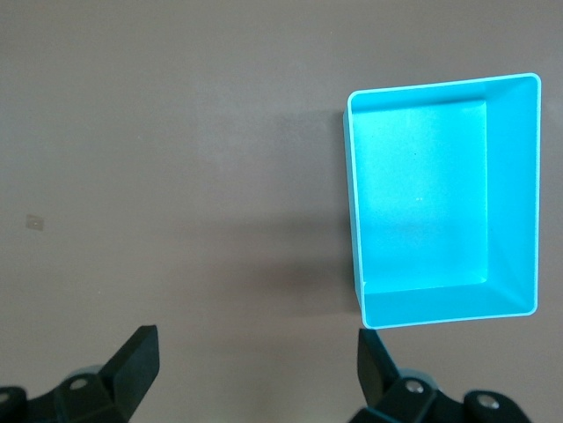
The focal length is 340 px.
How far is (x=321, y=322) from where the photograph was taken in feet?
1.88

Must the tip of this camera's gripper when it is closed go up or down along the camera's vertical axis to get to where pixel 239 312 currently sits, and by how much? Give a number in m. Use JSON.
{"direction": "down", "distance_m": 0.107}

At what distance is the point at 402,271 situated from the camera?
55.9 cm

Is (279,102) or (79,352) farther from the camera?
(79,352)

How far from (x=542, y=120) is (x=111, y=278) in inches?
28.92

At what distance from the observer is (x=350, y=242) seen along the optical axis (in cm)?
55.4

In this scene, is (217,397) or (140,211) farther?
(217,397)

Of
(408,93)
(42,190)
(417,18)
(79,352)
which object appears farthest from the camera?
(79,352)

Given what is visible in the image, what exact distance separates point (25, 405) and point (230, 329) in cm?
49.3

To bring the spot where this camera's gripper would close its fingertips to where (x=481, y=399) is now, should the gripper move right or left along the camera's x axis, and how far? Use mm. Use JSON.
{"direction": "right", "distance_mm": 67}

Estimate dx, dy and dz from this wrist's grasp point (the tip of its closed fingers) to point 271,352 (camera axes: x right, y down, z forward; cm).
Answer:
(-1.0, 17.8, 41.8)

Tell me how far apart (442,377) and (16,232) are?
29.84 inches

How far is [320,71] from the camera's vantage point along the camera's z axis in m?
0.52

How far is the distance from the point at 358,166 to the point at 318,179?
0.217 feet

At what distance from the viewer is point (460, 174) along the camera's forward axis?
1.756 feet

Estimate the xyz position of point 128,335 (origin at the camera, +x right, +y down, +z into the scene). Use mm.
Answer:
(-266, 210, 580)

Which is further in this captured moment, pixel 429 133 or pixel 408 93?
pixel 429 133

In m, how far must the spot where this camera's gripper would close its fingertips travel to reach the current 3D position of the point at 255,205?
0.39

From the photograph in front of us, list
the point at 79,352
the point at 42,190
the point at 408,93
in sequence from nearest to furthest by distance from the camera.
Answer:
the point at 408,93 → the point at 42,190 → the point at 79,352

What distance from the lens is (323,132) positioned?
1.735 ft

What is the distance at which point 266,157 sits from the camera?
0.54m

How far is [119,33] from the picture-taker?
1.679ft

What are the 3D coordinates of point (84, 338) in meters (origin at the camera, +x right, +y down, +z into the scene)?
(-0.345, 0.217, 0.582)

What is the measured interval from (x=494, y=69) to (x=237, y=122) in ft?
1.32

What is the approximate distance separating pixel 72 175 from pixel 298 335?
1.485 feet

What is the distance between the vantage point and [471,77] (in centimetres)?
51.4

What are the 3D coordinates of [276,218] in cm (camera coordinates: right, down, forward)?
(-1.1, 0.8, 54.9)
